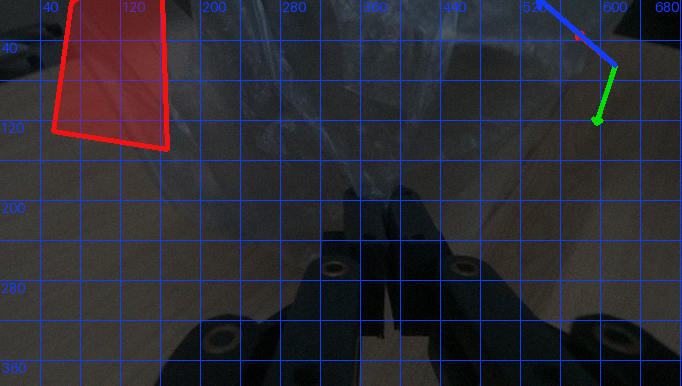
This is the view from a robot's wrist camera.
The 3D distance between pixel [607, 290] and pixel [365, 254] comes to seven inches.
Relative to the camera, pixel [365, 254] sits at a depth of three inches.
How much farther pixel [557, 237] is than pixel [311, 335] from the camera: seven inches.
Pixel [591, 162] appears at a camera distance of eleven inches.
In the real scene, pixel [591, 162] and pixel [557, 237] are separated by four inches, point to point.
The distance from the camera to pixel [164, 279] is eight inches.
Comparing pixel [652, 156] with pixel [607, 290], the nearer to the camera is pixel [607, 290].
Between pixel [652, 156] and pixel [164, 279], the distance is fourteen inches.
